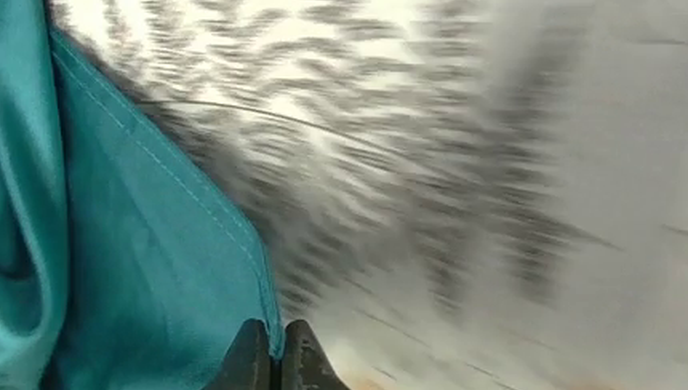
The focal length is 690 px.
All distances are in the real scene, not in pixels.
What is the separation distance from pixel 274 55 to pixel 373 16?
0.090ft

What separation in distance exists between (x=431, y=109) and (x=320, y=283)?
0.050 m

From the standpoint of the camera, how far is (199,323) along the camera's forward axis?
182 millimetres

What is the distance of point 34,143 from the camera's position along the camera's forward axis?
0.654ft

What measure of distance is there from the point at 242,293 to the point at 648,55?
0.335 ft

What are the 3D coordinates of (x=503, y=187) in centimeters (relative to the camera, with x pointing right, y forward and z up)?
(2.7, 12.4, 0.1)

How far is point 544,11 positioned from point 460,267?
4.8 cm

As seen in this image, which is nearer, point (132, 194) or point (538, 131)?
point (538, 131)

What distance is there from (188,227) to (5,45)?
0.265 ft

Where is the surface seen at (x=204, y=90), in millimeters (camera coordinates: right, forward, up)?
(-34, 167, 25)

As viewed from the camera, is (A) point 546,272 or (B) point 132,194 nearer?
(A) point 546,272

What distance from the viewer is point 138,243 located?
194 mm

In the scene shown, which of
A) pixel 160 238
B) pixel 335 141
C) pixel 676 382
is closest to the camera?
pixel 676 382

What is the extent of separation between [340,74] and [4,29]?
116mm

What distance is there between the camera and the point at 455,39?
12.3 cm

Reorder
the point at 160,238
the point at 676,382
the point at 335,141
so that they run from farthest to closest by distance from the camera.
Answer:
1. the point at 160,238
2. the point at 335,141
3. the point at 676,382

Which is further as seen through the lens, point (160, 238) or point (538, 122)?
point (160, 238)

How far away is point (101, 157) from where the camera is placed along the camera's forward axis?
0.197 m

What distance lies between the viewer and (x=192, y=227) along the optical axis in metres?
0.175

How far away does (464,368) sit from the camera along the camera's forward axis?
13.7cm

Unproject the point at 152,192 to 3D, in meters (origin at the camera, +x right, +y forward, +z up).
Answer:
(-0.052, 0.184, 0.001)

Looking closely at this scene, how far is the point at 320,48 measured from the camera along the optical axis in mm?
142

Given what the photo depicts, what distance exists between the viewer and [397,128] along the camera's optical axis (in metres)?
0.135
